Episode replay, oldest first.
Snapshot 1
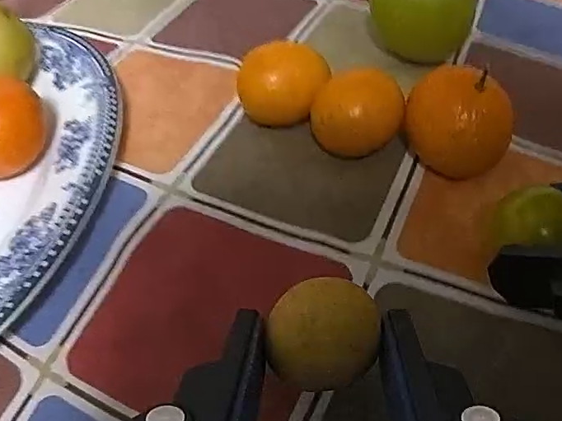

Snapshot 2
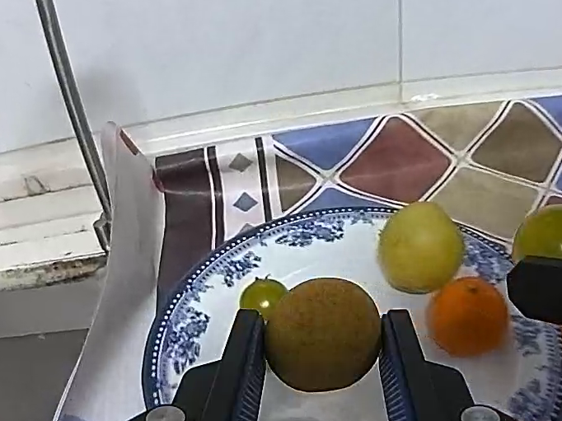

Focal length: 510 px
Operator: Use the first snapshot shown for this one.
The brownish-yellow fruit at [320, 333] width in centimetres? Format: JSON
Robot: {"value_cm": 2.6}
